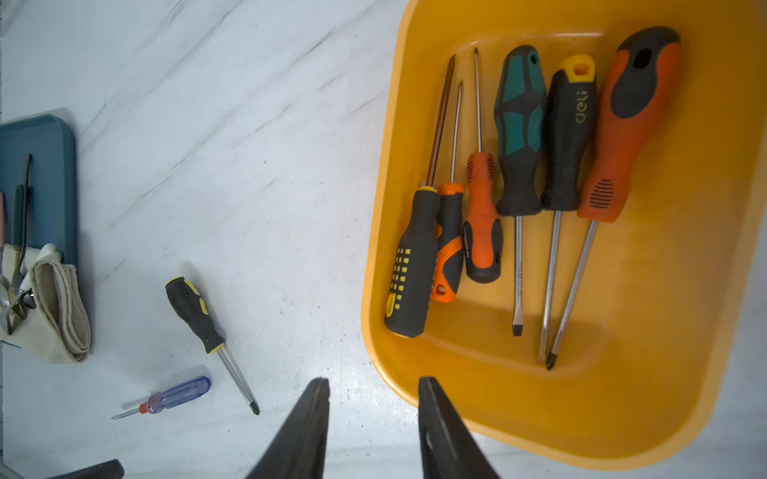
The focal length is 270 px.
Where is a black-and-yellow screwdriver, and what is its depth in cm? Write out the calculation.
Pixel: (411, 283)
Edge pixels: (402, 335), (450, 57)
Size in the image = √((450 − 402)² + (335 − 57)²) = 282 px
Actual size ≈ 19.0 cm
Distance = focal length × actual size ÷ size in the image = 270 × 19.0 ÷ 282 = 18.2 cm
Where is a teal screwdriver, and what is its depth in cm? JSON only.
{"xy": [520, 100], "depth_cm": 16.4}
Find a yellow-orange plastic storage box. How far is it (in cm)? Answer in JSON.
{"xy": [621, 404], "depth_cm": 14.4}
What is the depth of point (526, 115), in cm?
16.4
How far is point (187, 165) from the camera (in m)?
0.296
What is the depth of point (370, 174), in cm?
22.9
